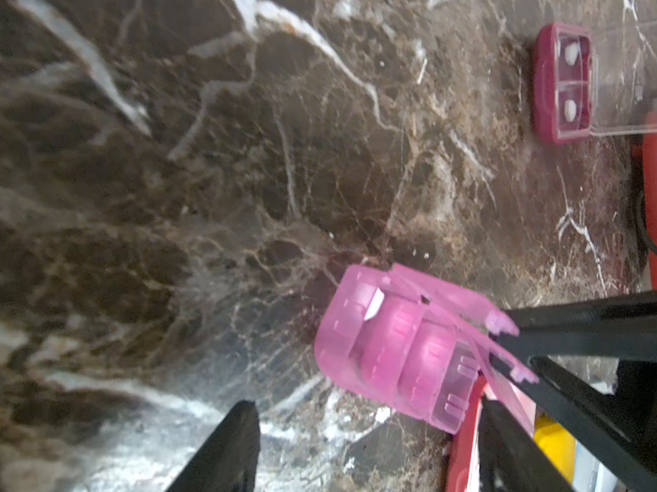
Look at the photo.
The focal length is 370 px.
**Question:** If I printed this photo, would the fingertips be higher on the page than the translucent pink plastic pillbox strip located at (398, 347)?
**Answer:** No.

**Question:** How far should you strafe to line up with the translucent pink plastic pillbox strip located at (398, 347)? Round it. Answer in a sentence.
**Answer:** The lateral move that lines the hand up with the translucent pink plastic pillbox strip located at (398, 347) is 1 cm right.

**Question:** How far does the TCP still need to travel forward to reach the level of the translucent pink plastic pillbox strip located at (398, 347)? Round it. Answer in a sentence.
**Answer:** The along-axis distance from the fingertips to the translucent pink plastic pillbox strip located at (398, 347) works out to 3 cm.

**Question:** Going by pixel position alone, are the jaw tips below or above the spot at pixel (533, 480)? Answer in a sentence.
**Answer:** In the photo, the jaw tips are above the spot at pixel (533, 480).

